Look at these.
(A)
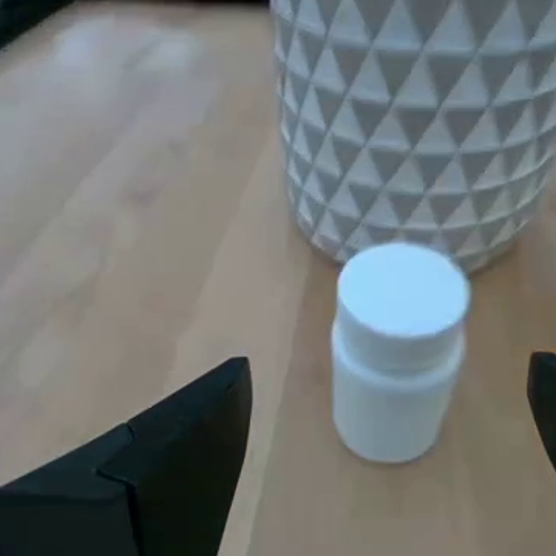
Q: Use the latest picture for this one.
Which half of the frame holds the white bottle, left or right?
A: right
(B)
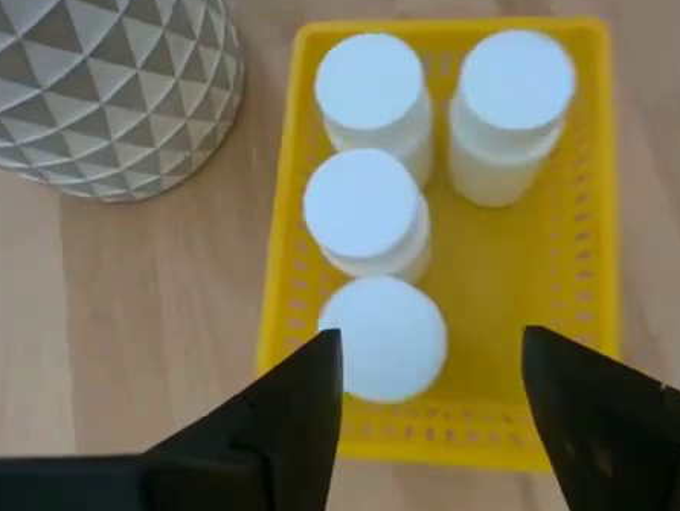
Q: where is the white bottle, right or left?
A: right
